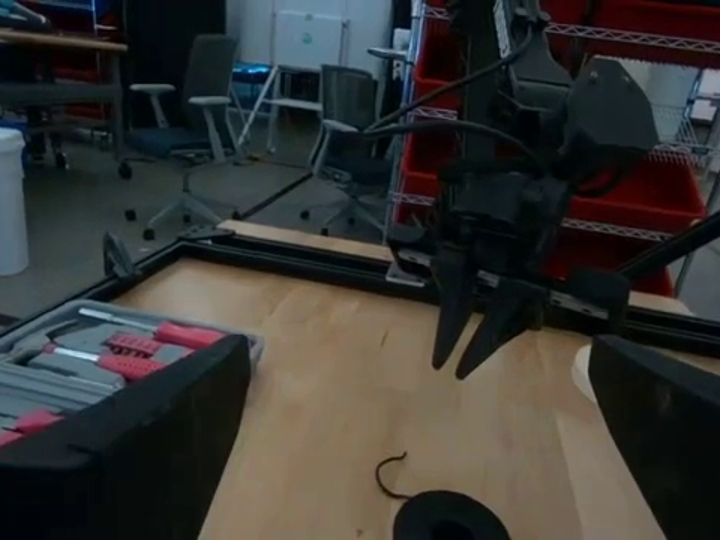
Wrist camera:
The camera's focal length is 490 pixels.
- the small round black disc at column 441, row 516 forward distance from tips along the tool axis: 13 cm
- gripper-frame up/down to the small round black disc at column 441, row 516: down: 18 cm
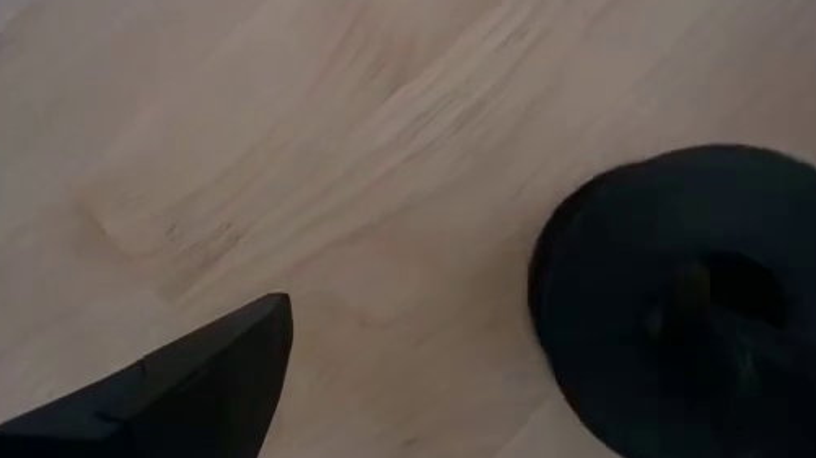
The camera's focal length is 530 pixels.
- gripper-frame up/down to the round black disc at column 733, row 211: up: 2 cm
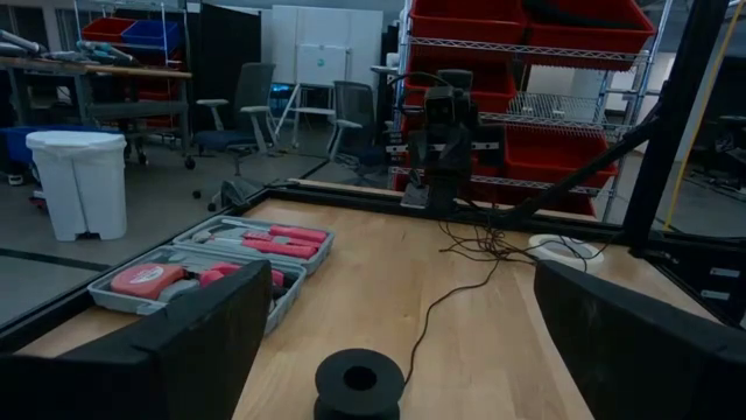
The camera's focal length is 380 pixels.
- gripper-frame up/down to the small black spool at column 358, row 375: down: 18 cm
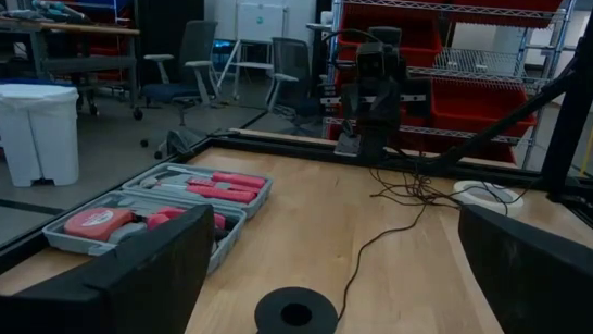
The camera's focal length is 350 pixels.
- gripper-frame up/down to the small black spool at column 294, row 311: down: 18 cm
